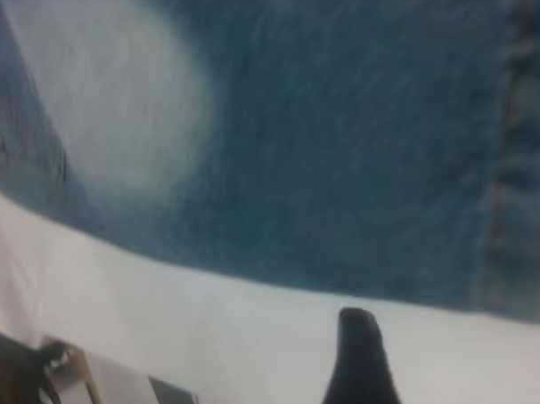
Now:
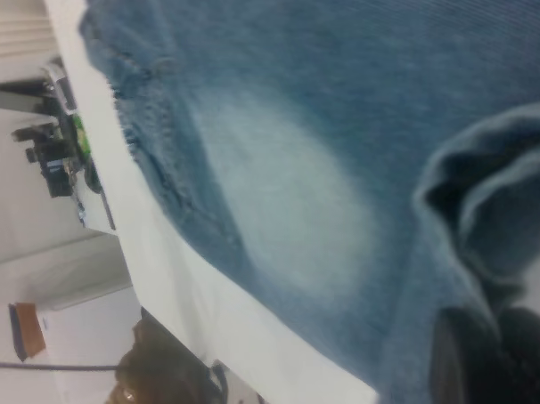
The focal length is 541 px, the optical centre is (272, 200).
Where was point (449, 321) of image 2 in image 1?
on the gripper
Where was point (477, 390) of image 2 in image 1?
on the gripper
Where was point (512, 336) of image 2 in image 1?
on the gripper
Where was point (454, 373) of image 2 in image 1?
on the gripper
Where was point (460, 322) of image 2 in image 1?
on the gripper
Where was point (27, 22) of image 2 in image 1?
out of view
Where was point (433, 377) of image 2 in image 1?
on the gripper
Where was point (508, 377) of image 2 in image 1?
on the gripper
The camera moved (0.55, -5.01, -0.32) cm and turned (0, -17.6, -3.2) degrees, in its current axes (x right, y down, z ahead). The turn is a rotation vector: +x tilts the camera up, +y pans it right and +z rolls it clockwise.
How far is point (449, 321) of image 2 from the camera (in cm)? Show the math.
In image 1: it moves with the camera, so can't triangulate
Depth by eye ≈ 11.6 cm
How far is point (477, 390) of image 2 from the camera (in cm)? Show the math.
In image 1: it moves with the camera, so can't triangulate
Depth by eye ≈ 9.0 cm
